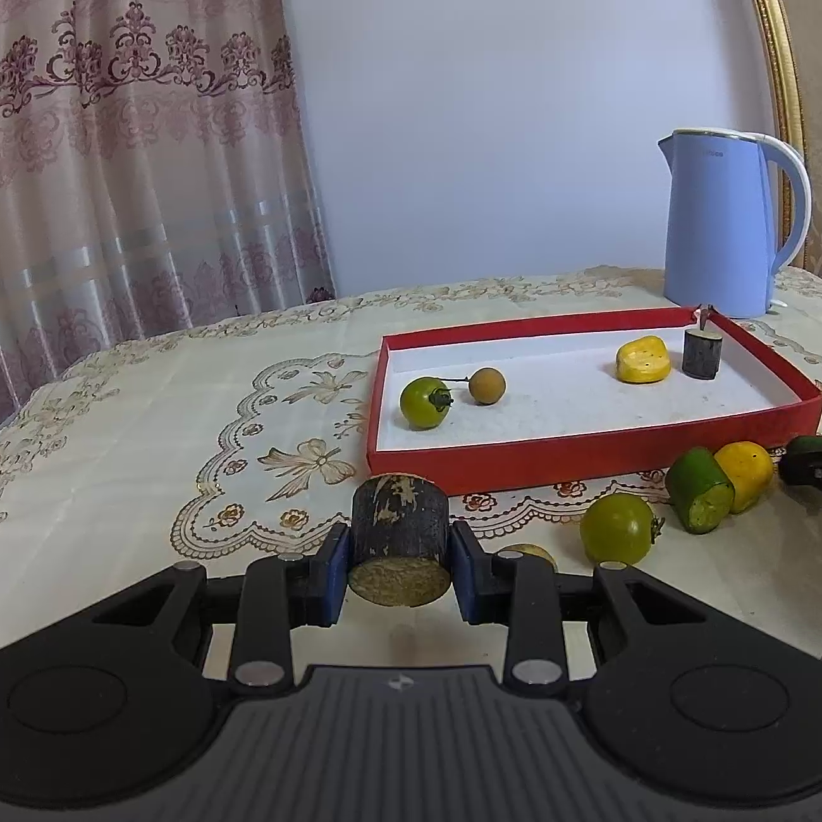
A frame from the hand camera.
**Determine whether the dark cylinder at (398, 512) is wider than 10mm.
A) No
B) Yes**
B

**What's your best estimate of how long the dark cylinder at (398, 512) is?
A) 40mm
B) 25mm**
A

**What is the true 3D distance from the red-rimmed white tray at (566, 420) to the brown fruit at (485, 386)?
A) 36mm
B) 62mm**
B

